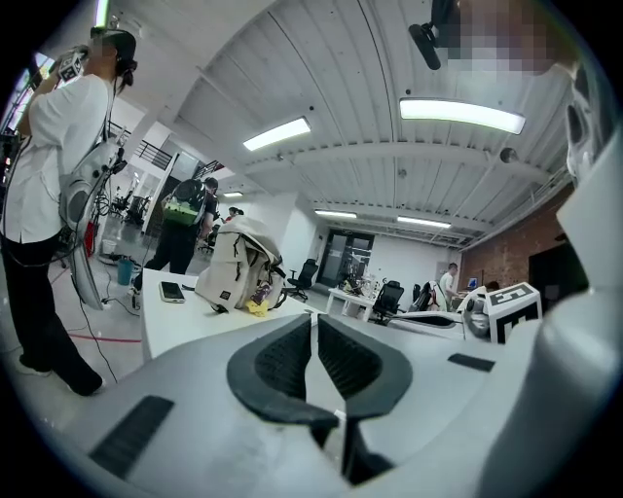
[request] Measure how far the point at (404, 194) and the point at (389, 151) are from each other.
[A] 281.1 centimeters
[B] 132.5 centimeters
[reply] [B] 132.5 centimeters
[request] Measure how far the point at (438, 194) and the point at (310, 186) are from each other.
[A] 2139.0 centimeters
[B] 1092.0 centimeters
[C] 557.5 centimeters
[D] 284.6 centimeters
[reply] [D] 284.6 centimeters
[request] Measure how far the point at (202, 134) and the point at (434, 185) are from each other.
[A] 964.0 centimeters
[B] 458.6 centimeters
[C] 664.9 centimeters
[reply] [B] 458.6 centimeters
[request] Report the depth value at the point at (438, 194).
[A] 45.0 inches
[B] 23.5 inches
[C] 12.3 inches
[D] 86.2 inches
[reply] [D] 86.2 inches
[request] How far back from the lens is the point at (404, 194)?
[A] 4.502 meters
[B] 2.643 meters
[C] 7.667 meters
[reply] [B] 2.643 meters
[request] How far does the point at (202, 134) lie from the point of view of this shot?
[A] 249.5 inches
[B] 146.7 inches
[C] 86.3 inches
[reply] [C] 86.3 inches
